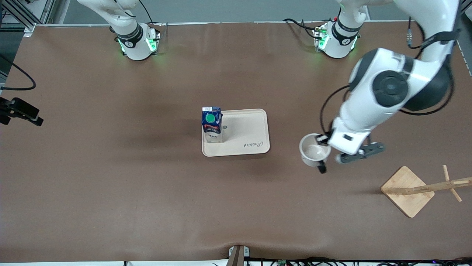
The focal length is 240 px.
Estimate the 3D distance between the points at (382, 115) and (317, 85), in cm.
78.9
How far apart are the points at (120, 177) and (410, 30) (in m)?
1.66
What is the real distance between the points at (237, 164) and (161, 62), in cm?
67.8
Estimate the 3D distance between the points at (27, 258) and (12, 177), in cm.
36.3
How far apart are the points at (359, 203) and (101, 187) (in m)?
1.09
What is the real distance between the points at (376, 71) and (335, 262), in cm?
78.1
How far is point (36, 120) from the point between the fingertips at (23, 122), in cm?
6.1
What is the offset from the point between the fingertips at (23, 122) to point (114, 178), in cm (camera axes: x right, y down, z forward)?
3.4, 22.8, 42.1
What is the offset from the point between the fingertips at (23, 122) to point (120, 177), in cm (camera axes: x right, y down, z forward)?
6.0, 22.6, 42.2
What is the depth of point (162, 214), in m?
1.01
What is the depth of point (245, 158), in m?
1.09
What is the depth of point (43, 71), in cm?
127.3
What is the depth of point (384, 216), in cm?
99.2
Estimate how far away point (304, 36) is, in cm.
132.1
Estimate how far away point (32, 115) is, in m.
0.59
